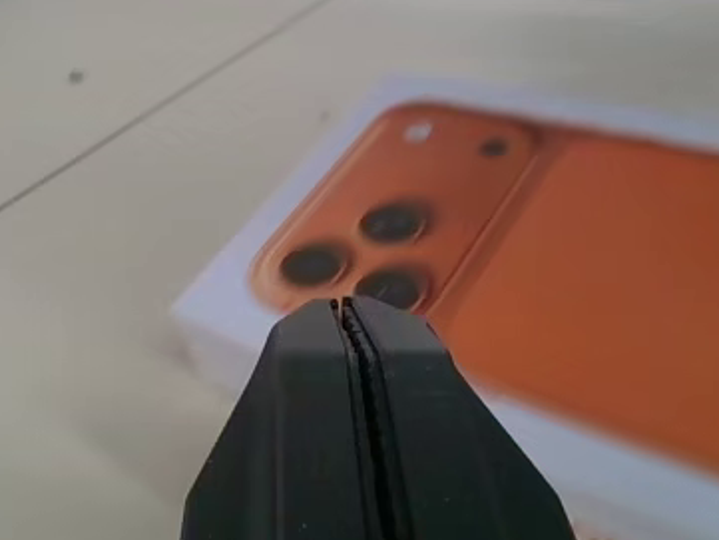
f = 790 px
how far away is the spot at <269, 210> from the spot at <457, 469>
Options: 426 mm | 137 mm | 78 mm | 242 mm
137 mm
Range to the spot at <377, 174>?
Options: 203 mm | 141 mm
203 mm
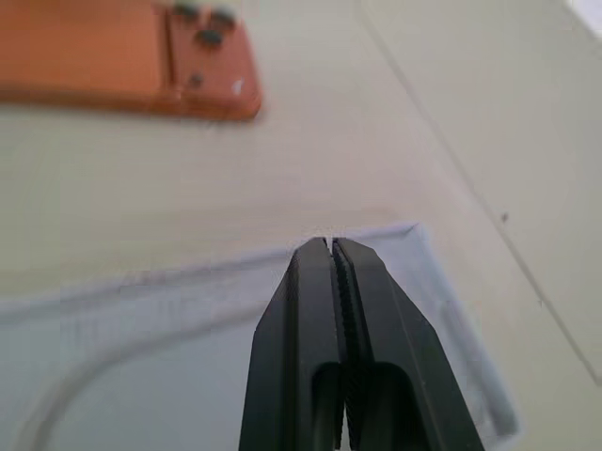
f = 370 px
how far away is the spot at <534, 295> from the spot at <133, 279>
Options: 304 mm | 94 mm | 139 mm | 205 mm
205 mm
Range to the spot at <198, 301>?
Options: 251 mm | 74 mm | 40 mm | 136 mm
136 mm
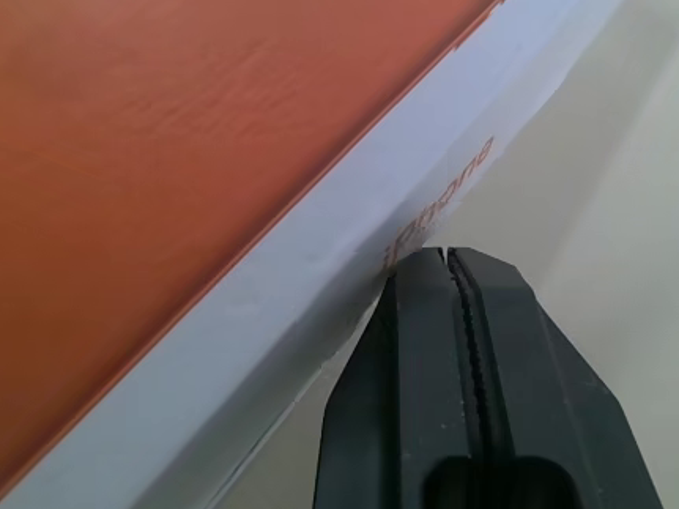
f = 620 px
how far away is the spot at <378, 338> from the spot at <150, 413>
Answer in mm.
26 mm
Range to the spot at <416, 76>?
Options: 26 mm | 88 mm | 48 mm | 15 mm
88 mm
